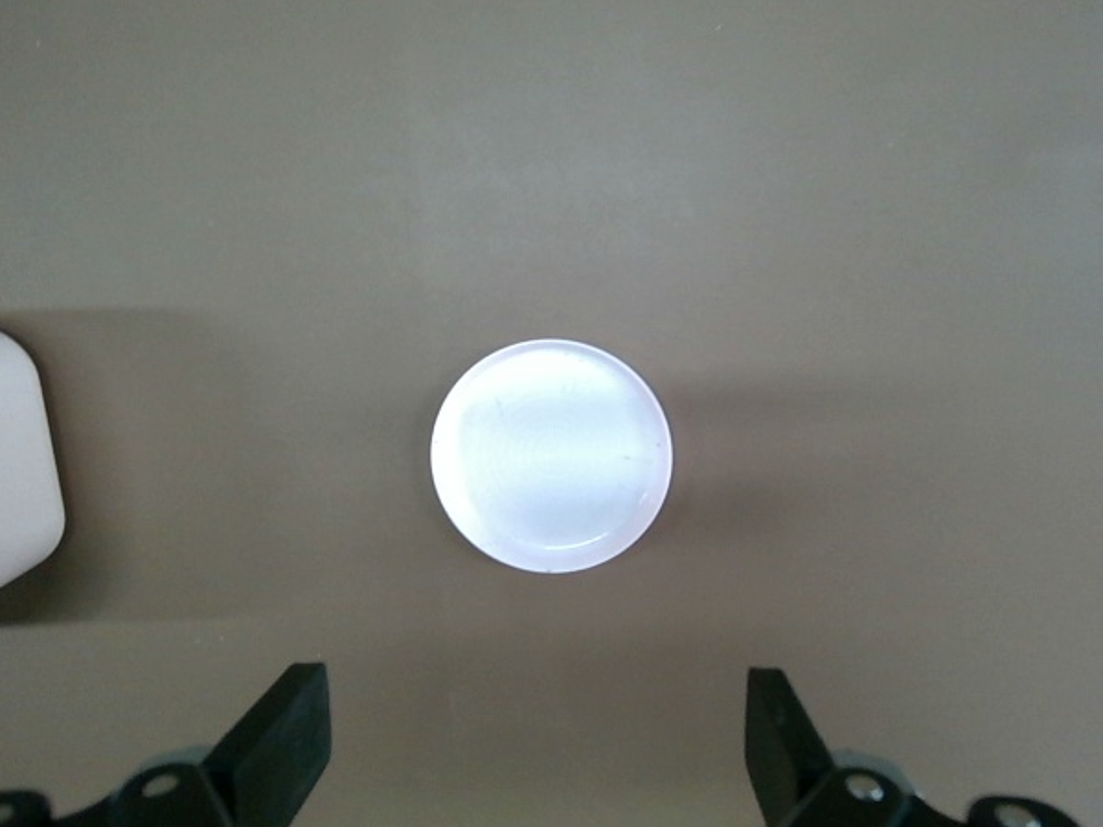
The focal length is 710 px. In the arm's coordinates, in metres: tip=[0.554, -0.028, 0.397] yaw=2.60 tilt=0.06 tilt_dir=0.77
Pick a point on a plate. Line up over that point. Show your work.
Plate: at (554, 454)
Where the gripper would land: (581, 414)
Gap right in the picture ≈ -0.022 m
Gap up in the picture ≈ -0.032 m
Picture right, in the arm's axes = (cos(yaw), sin(yaw)) = (cos(2.60), sin(2.60)) = (-0.857, 0.516)
Picture up, in the arm's axes = (-sin(yaw), cos(yaw)) = (-0.516, -0.857)
Move = gap right × picture right + gap up × picture up = -0.022 × (-0.857, 0.516) + (-0.032) × (-0.516, -0.857) = (0.035, 0.016) m
New position = tip + move = (0.554, -0.028) + (0.035, 0.016) = (0.589, -0.012) m
Distance to move = √(0.035² + 0.016²) = 0.038 m
Lined up before the move (within 0.02 m)? 0.038 ≥ 0.02, so no
